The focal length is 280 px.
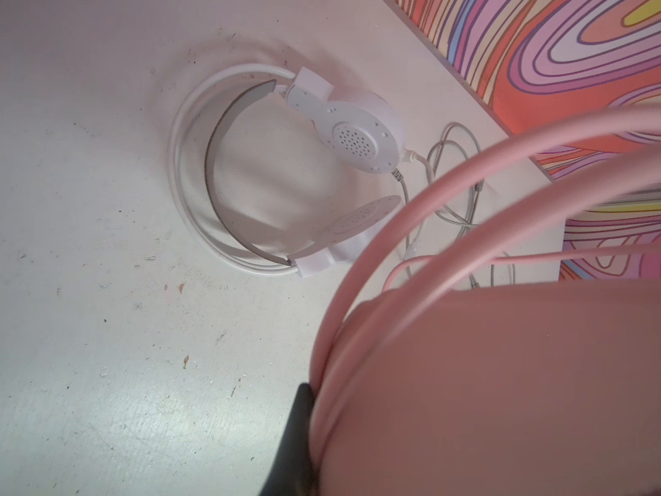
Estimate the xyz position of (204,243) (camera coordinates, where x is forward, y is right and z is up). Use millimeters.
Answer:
(233, -109, 4)

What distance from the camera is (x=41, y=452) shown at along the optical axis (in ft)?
0.648

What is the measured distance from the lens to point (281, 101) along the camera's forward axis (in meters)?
0.297

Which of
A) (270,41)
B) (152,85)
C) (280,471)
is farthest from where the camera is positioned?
(270,41)

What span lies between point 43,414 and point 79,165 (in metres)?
0.178

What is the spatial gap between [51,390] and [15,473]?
0.054 metres

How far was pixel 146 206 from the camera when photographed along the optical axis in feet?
0.755

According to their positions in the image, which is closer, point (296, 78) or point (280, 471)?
point (280, 471)

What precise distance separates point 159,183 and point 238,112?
0.097 metres

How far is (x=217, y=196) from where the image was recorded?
26.3 cm

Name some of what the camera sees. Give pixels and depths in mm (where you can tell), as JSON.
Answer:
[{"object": "pink headset", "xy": [519, 387]}, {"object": "white headset", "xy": [356, 137], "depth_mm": 280}]

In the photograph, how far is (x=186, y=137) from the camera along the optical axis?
0.807 ft

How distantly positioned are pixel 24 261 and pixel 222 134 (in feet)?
0.570

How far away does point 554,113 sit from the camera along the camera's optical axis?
545 millimetres

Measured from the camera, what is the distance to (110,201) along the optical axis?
216 millimetres

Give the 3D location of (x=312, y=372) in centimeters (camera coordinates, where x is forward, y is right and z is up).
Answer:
(8.9, -0.6, -3.7)

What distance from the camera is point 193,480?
10.12 inches

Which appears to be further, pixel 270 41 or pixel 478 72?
pixel 478 72
